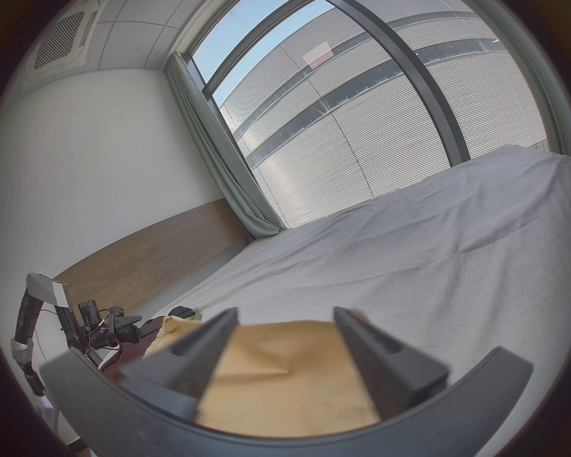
> Is pixel (287, 182) at less than 1700 mm from the camera? Write 1 for yes and 0 for no.
1
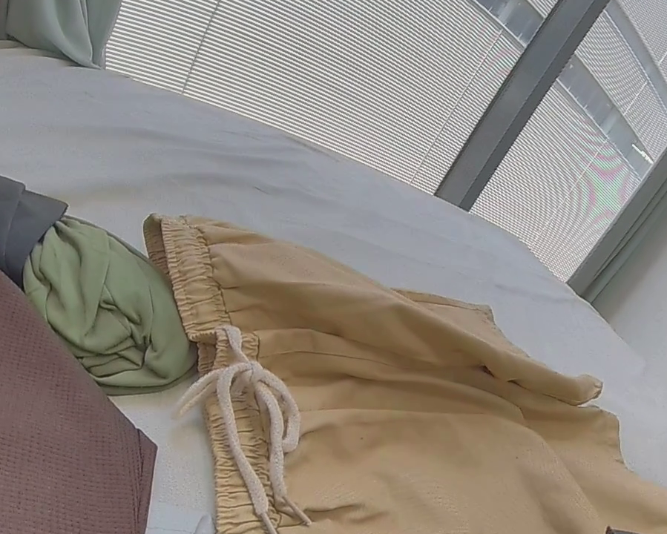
> Is pixel (527, 80) at less than 3000 mm from the camera? Write 1 for yes and 0 for no.
1
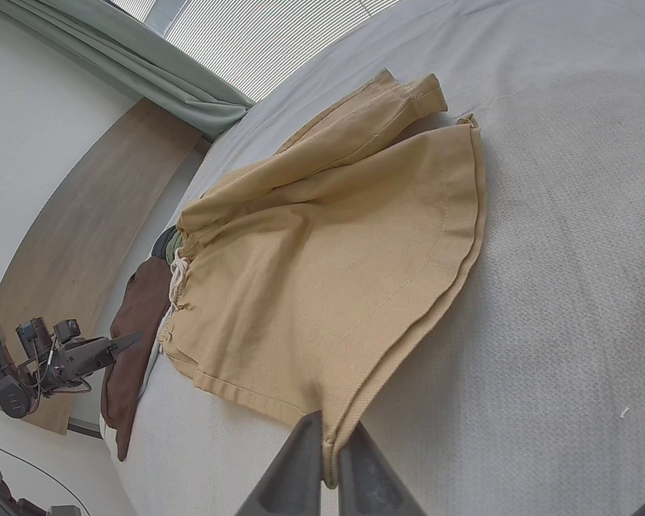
> Is pixel (439, 501) at less than 40 mm from the camera? Write 1 for yes and 0 for no.
0
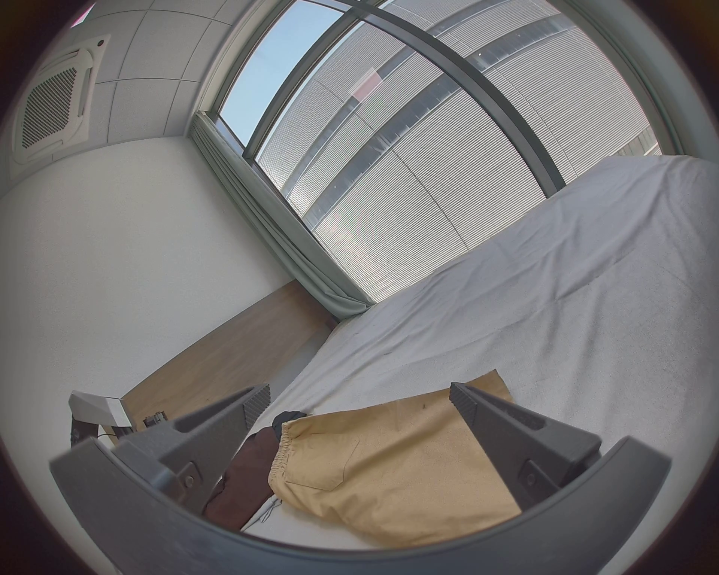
> Is pixel (238, 164) at less than 600 mm from the camera? Write 1 for yes and 0 for no.
0
